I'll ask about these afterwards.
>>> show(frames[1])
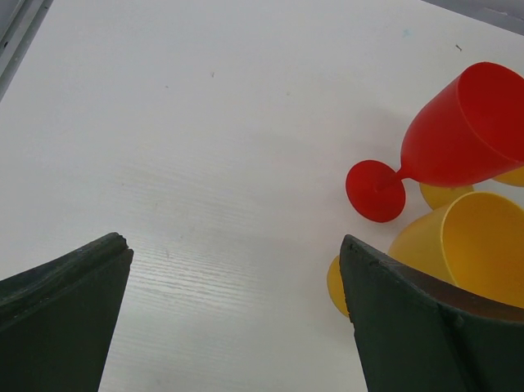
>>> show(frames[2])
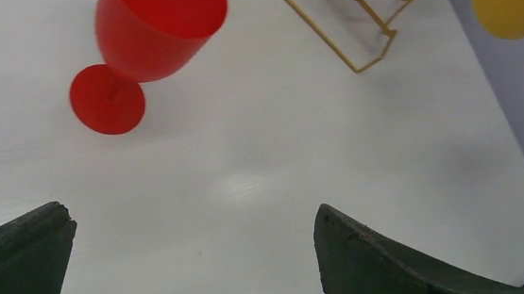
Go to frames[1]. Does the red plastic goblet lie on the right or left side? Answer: right
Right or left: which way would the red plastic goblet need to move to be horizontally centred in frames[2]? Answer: right
